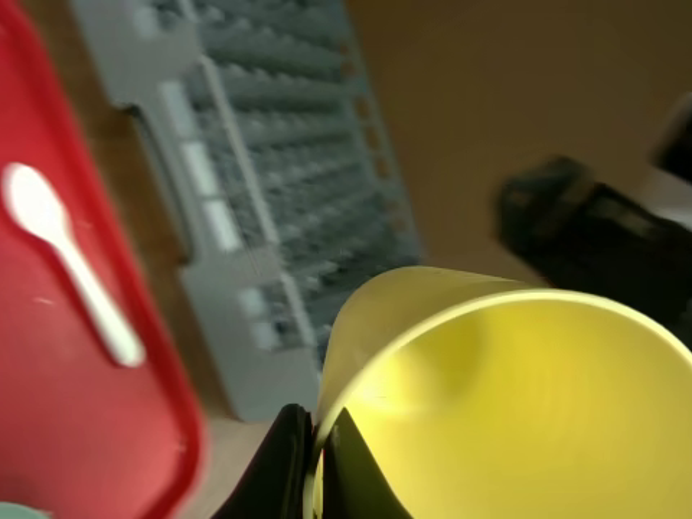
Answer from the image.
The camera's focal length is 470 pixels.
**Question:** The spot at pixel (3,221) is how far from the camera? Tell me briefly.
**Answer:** The camera sees the spot at pixel (3,221) at a depth of 11 in.

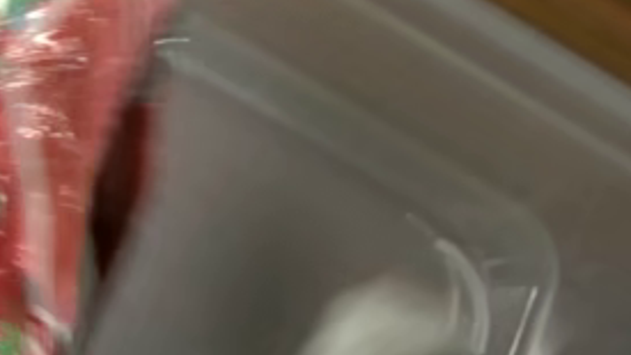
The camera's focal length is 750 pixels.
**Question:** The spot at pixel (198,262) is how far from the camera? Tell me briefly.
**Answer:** The camera sees the spot at pixel (198,262) at a depth of 9 in.

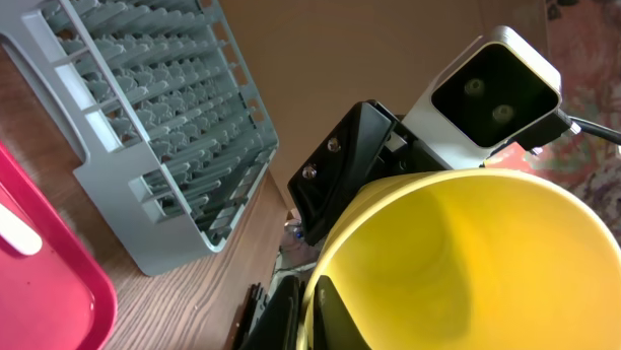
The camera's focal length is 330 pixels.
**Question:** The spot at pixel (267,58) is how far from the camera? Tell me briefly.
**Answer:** The camera sees the spot at pixel (267,58) at a depth of 33 in.

